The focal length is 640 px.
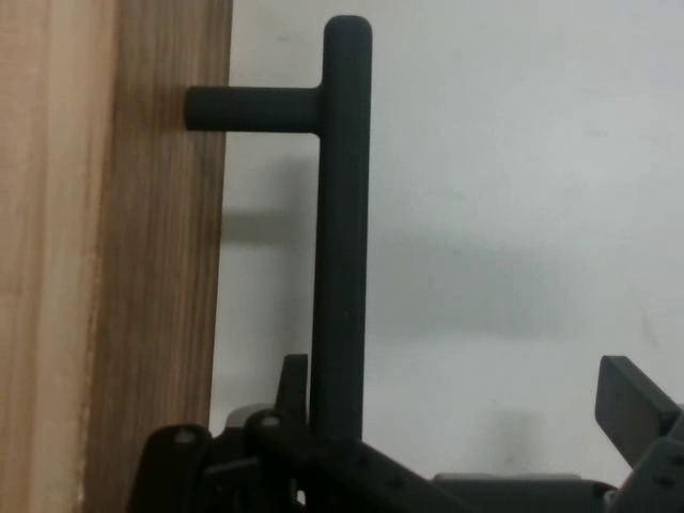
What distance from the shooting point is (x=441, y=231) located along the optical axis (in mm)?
261

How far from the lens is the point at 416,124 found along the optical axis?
26.8 cm

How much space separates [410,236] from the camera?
26.1 cm

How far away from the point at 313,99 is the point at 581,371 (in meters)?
0.150

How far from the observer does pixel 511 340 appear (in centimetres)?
25.2

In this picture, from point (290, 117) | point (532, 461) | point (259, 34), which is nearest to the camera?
point (290, 117)

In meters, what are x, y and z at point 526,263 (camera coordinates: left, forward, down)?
(-0.073, 0.257, 0.003)

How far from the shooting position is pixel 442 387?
250 mm

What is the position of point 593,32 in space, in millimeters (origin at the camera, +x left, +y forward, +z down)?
(-104, 271, -93)

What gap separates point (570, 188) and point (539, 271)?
0.119 ft

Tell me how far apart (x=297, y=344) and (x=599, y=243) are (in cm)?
12.5

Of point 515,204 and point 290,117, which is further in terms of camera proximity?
point 515,204

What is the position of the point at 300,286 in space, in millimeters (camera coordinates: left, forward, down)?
(17, 260, 13)

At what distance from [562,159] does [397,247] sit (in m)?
0.076

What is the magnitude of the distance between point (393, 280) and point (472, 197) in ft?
0.154

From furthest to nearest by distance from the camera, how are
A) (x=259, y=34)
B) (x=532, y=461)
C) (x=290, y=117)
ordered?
(x=259, y=34) > (x=532, y=461) > (x=290, y=117)

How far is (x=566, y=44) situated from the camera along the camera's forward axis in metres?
0.271

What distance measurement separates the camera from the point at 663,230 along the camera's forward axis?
25.6 centimetres

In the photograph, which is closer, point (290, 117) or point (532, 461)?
point (290, 117)

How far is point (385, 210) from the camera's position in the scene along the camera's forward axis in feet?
0.864

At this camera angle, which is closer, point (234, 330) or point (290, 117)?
point (290, 117)

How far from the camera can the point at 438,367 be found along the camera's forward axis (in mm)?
252

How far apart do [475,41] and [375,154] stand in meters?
0.064
